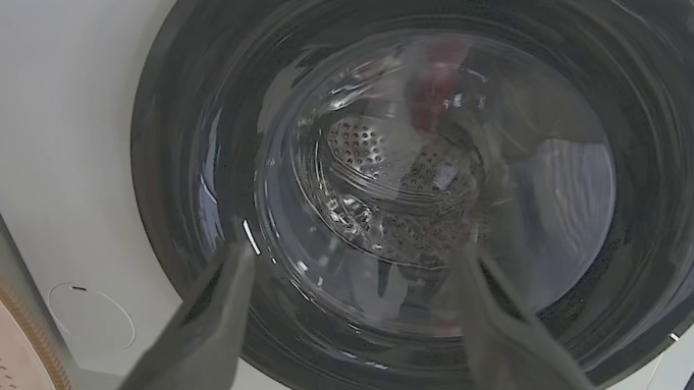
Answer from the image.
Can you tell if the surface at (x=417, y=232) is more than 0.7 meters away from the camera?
No
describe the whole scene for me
a two-fingered gripper is held in front of a white front-loading machine with a round, dark-rimmed glass door. the glass is shiny with reflections, and a metal surface with small holes shows through it. part of a round pinkish thing with a tan ribbed edge pokes in at the bottom left.
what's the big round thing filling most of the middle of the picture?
it looks like the door of a front-loading washing machine, with a dark rim and a clear glass window.
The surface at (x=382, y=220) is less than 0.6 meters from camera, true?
Yes
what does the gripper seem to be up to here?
probably opening or closing a washer door
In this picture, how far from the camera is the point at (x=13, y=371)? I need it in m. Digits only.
0.412
